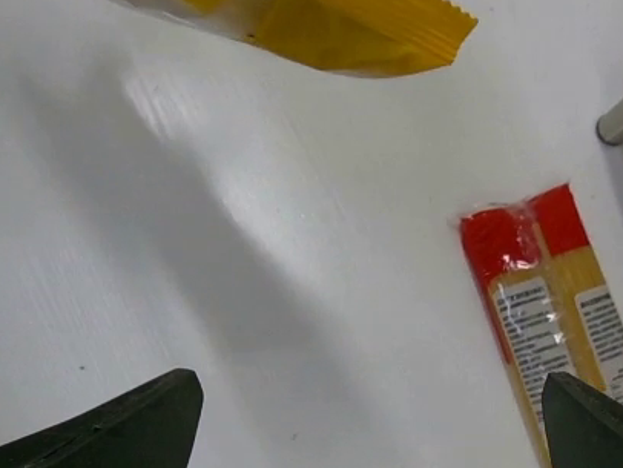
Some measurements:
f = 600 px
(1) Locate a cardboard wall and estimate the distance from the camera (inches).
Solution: I'd need a view that shows the cardboard wall, and this one doesn't.
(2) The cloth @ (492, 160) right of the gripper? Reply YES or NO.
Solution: I can't find the cloth in this picture.
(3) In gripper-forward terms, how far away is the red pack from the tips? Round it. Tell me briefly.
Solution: Approx. 6 inches.
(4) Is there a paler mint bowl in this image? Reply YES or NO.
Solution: NO
